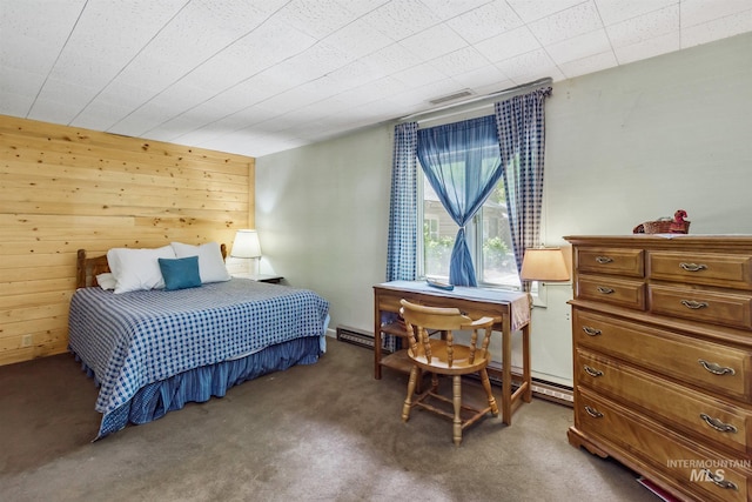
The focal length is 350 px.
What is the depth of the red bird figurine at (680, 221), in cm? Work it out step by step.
Opposite edges: (680, 209), (680, 233)
Physical span ≈ 12.2 cm
Span in the image = 233 − 209 = 24 px
Depth = focal length × physical span / span in the image = 350 × 12.2 / 24 = 177.9 cm
